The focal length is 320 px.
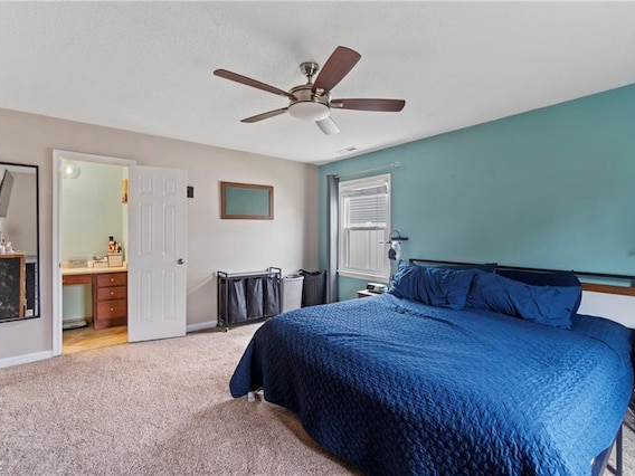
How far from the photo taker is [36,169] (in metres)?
3.31

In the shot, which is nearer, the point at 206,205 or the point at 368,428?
the point at 368,428

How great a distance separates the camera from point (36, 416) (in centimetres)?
230

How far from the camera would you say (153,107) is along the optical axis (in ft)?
10.0

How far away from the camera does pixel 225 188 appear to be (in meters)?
4.57

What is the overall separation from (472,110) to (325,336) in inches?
98.6

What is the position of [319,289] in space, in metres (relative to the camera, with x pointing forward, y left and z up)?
(5.23, -0.03, -0.84)

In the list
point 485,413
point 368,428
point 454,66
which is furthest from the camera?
point 454,66

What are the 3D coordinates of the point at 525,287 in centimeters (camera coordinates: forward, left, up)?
(251, -164, -39)

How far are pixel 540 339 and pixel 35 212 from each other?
4507 mm

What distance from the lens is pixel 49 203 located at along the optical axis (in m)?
3.38

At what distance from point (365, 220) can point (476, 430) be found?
147 inches

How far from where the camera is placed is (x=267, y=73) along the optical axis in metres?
2.37

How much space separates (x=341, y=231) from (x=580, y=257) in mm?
3121

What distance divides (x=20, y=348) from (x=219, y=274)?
6.91 feet

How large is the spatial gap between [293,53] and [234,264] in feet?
10.6

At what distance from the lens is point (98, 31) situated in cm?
193

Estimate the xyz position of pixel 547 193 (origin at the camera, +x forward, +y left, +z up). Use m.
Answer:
(2.89, -2.09, 0.40)

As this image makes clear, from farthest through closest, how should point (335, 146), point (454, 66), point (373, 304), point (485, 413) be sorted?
1. point (335, 146)
2. point (373, 304)
3. point (454, 66)
4. point (485, 413)

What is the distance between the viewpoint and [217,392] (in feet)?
8.70

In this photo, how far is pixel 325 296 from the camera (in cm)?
528

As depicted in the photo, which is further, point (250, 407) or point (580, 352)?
point (250, 407)
